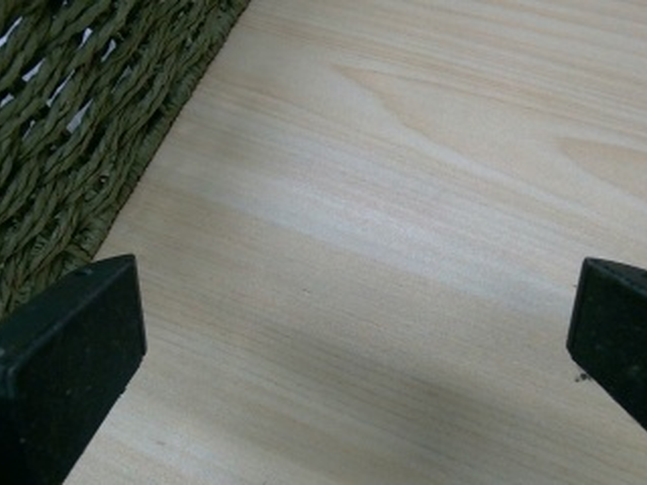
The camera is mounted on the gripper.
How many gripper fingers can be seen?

Two

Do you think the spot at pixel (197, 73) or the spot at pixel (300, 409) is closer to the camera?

the spot at pixel (300, 409)

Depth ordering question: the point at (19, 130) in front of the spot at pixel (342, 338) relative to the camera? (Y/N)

Y

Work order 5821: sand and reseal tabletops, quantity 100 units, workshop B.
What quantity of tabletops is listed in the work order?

The work order lists 100 units.

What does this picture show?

Two dark gripper fingers are over a pale wood-grain surface, with part of a green woven item in the upper left corner.

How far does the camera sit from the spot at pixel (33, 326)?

2.4 in

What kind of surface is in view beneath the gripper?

A light wood-grain surface

